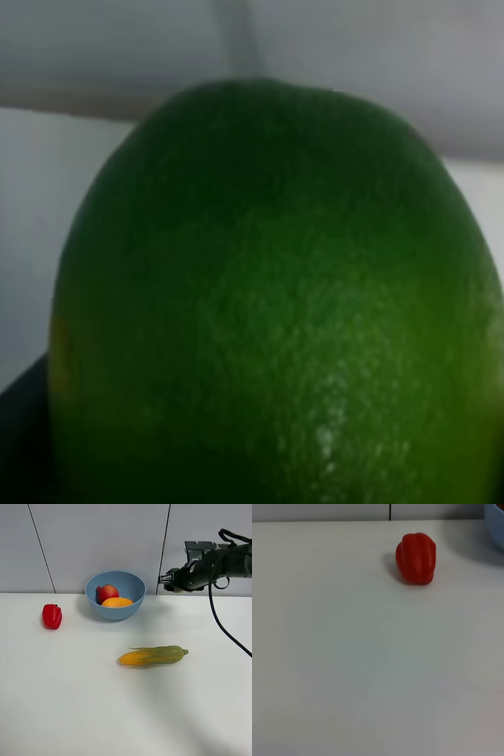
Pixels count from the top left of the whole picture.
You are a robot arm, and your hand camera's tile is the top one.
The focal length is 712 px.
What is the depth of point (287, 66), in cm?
23.4
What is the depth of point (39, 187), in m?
0.251
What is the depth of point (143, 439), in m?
0.074
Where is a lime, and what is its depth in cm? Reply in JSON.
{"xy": [281, 306], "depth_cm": 7.4}
